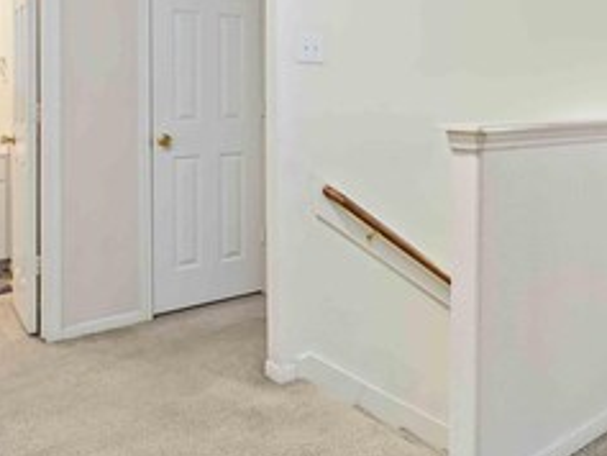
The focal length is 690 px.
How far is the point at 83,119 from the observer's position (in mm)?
3564

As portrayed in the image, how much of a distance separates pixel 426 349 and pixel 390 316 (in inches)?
9.9

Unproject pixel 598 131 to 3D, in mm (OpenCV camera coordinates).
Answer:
(933, -297, 2037)

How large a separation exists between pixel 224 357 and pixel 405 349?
0.78 m

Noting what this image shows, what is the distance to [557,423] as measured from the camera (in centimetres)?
213

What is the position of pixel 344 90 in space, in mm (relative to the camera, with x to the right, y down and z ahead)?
(183, -586, 2916)

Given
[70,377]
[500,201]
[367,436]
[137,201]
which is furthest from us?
[137,201]

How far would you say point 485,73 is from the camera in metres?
3.41

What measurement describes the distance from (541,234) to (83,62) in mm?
2445

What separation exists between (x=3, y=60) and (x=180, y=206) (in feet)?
6.36

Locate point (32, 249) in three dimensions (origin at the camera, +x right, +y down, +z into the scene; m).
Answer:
(-1.22, 0.06, 3.71)

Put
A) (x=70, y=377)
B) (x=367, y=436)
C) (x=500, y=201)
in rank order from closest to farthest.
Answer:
1. (x=500, y=201)
2. (x=367, y=436)
3. (x=70, y=377)

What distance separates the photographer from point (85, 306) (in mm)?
3687

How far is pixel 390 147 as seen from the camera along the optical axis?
310 centimetres

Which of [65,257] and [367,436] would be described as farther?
[65,257]

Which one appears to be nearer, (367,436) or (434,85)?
(367,436)

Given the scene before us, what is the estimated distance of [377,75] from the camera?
300 centimetres

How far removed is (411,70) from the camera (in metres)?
3.10

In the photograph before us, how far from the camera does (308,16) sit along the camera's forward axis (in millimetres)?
2754

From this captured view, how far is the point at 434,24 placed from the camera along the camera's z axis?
3.15 metres

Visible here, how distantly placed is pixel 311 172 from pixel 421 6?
3.16 feet

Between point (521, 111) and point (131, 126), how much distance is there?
2015 millimetres
